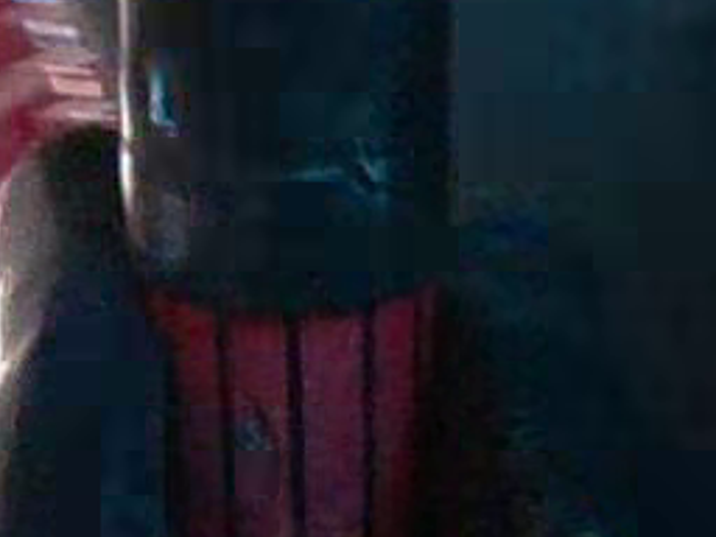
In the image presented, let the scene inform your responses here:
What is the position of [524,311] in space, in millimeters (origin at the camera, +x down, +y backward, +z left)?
(3, -79, -11)

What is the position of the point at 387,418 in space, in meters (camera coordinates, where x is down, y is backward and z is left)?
(0.010, -0.077, -0.002)

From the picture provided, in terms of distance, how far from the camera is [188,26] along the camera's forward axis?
0.067m

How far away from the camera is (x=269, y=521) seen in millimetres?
78

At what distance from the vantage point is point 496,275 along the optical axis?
0.083 metres

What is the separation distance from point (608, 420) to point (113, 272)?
33 millimetres

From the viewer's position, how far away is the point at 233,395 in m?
0.075

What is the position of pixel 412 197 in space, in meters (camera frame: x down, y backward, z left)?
(-0.004, -0.072, -0.003)

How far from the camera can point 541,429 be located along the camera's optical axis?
0.070 meters

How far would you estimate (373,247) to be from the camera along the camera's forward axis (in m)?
0.072

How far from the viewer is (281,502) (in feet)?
0.255

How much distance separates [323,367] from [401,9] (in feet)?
0.075

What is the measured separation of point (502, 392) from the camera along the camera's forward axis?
72mm

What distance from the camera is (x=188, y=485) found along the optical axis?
0.079 metres
